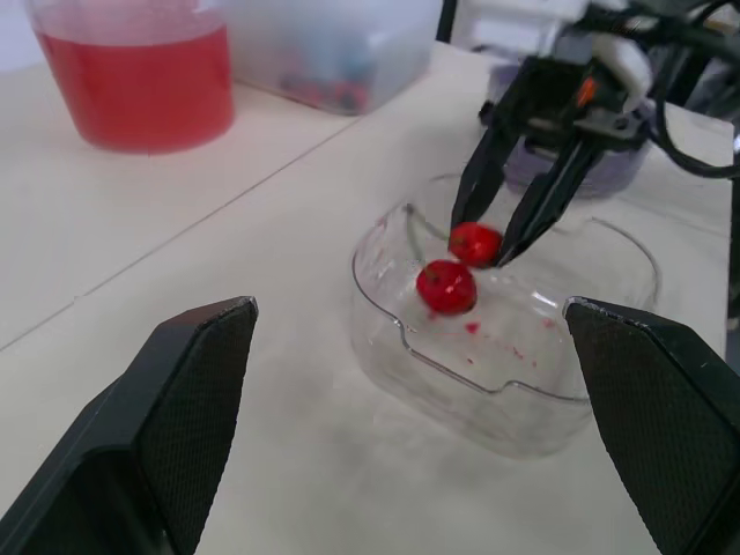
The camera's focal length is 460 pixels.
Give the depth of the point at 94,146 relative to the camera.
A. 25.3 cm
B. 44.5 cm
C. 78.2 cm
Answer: B.
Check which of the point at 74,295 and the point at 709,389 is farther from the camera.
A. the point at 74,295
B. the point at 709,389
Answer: A.
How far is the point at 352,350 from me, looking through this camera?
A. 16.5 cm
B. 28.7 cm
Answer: B.
